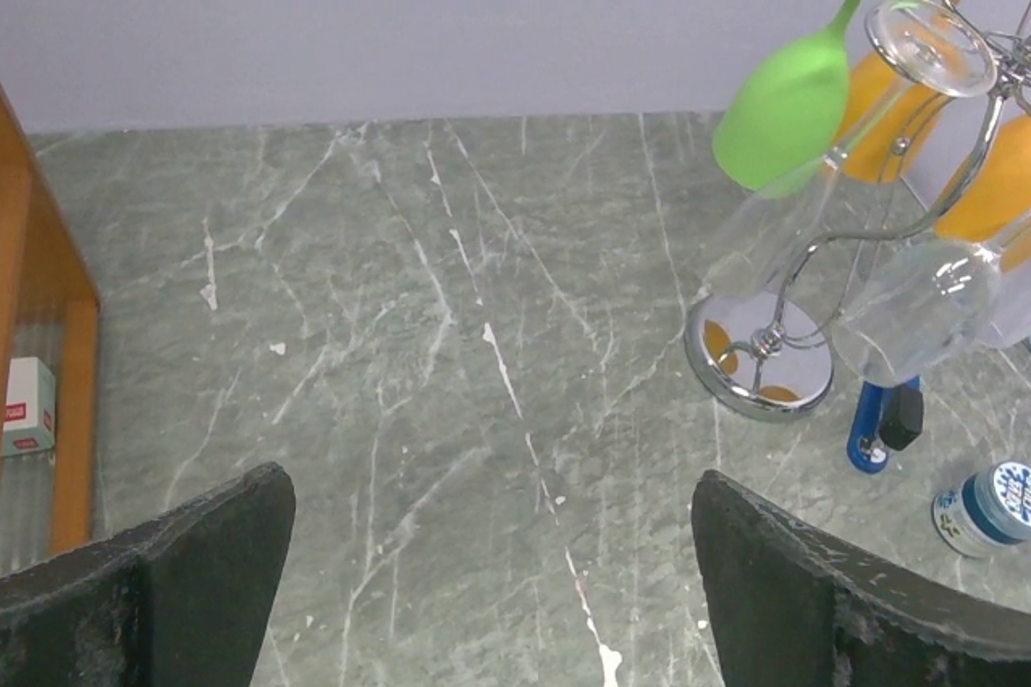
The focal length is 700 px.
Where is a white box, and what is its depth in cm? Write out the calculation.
Position in the image: (29, 408)
Edges: (29, 358), (29, 451)
Size in the image = 451 - 358 = 93 px
True size ≈ 6.3 cm
Depth = focal length × true size / size in the image = 700 × 6.3 / 93 = 47.4 cm
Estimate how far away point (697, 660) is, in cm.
51.1
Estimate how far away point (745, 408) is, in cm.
63.1
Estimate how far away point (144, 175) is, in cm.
63.1
